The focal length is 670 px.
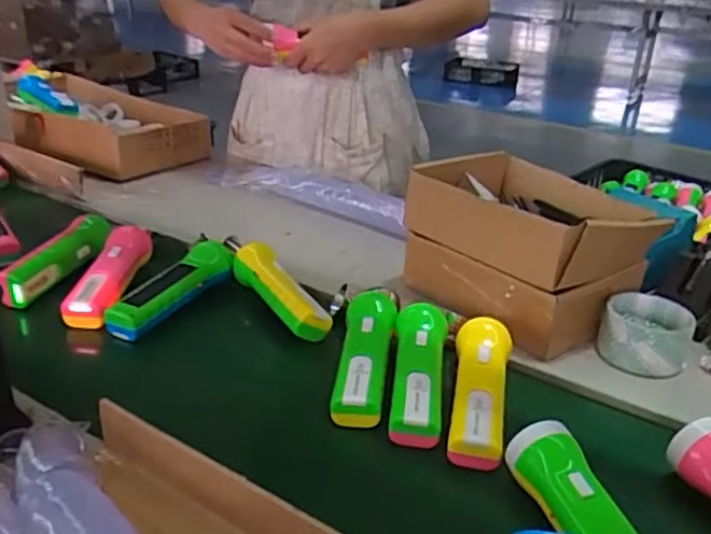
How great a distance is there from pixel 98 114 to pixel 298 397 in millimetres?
837

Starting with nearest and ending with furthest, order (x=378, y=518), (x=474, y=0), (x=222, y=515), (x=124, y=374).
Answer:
(x=222, y=515), (x=378, y=518), (x=124, y=374), (x=474, y=0)

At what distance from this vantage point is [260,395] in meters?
0.68

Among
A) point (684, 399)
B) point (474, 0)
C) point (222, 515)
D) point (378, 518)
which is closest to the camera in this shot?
point (222, 515)

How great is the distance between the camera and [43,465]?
447 millimetres

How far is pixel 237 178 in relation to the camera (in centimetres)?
111.3

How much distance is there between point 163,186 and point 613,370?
2.434 ft

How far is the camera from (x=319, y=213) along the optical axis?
1.01 m

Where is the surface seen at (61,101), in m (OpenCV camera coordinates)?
(-0.512, -0.288, 1.164)

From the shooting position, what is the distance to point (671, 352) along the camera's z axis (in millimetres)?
653

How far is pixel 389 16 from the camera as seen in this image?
1083mm

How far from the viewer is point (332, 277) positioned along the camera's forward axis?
2.832 ft

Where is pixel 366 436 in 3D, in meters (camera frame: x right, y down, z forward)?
(0.010, 0.145, 0.570)

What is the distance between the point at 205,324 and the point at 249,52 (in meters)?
0.51

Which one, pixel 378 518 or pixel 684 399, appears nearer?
pixel 378 518

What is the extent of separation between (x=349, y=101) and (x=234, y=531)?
0.82 m

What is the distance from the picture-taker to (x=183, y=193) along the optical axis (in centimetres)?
106.3

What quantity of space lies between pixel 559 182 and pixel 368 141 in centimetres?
39.2

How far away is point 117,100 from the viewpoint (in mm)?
1315

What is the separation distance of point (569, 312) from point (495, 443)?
197mm

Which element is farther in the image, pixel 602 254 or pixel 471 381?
pixel 602 254

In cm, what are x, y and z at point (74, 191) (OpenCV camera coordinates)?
(-42.4, -11.5, 100.8)

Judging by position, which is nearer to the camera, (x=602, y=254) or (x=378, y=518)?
(x=378, y=518)
